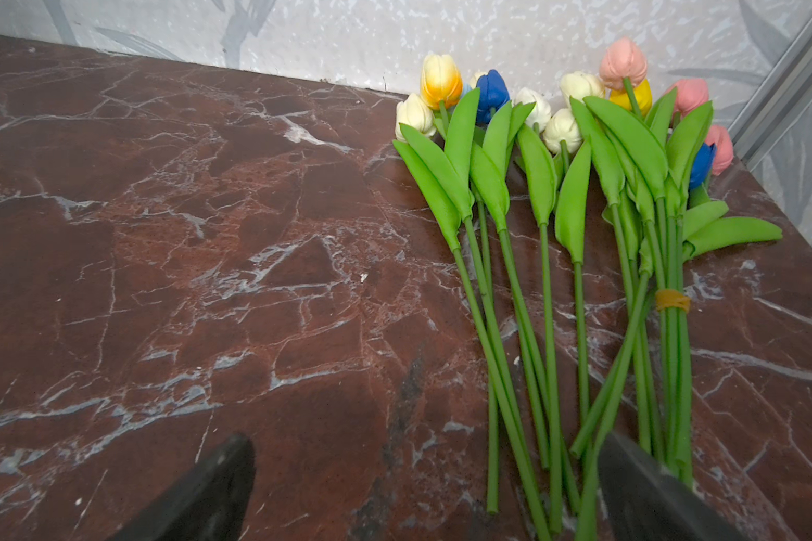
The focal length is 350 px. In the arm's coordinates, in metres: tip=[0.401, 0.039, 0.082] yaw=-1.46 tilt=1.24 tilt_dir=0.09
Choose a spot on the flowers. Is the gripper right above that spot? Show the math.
Flowers: pixel (573, 204)
Where the gripper would land: (405, 509)
Error right in the picture ≈ 0.118 m
Error up in the picture ≈ 0.172 m
Picture right, in the arm's axes = (cos(yaw), sin(yaw)) = (cos(-1.46), sin(-1.46)) = (0.111, -0.994)
Picture up, in the arm's axes = (-sin(yaw), cos(yaw)) = (0.994, 0.111)
Move = error right × picture right + error up × picture up = 0.118 × (0.111, -0.994) + 0.172 × (0.994, 0.111) = (0.184, -0.098) m
New position = tip + move = (0.401, 0.039) + (0.184, -0.098) = (0.585, -0.059) m
Distance to move = √(0.184² + (-0.098)²) = 0.208 m
Lined up (within 0.02 m)? 0.208 ≥ 0.02, so no
